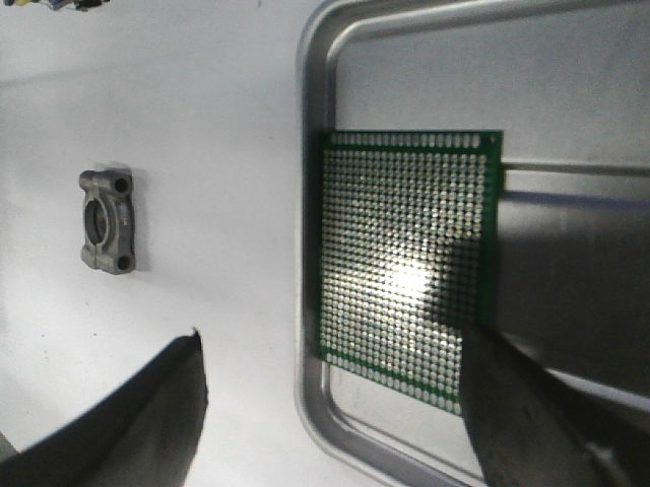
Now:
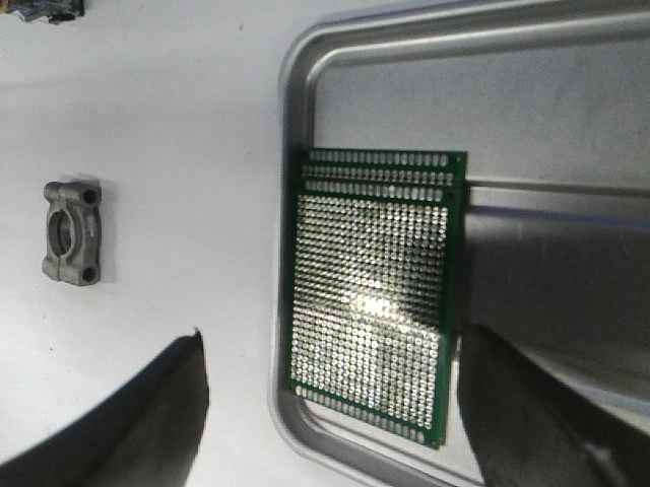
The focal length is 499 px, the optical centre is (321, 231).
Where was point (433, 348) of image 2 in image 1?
hidden
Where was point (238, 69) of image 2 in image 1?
[257, 49]
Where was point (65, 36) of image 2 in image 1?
[92, 22]
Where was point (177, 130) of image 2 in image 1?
[200, 116]
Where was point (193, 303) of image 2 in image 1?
[222, 293]
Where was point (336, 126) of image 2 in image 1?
[359, 106]
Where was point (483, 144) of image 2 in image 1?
[521, 122]
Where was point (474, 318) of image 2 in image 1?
[512, 315]
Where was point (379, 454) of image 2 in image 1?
[410, 455]
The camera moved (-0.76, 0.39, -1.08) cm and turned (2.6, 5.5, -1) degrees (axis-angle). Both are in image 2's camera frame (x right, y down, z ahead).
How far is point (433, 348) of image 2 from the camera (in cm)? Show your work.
Same point in image 1: hidden, so can't triangulate
Estimated depth: about 15.3 cm
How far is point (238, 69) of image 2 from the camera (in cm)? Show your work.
Same point in image 1: (257, 49)
Lens distortion: small
Without the rotation = (257, 49) rotated by (-2.6, -5.5, 1) degrees = (212, 70)
Shift in x = 212 - 238 = -26 px
Pixels from centre = 212 - 321 = -109 px
Depth = (focal length * move right - pixels from centre * move ahead) / shift = (499 * (-0.76) - (-109) * (-1.08)) / (-26) = (-379.24 - 117.72) / (-26) = -496.96 / (-26) = 19.1 cm
